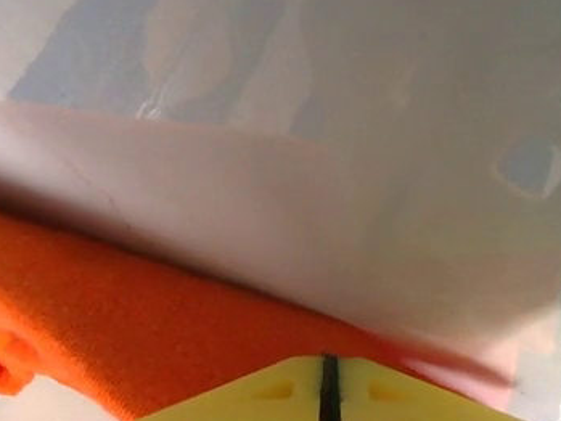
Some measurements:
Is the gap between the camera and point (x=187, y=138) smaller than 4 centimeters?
No.
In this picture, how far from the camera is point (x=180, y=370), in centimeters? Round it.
~10 centimeters.
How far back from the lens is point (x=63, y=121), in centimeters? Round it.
~8 centimeters.
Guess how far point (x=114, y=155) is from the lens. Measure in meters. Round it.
~0.08 meters.
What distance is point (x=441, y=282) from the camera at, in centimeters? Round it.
~8 centimeters.
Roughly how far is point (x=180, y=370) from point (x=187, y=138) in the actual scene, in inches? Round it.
~2 inches.
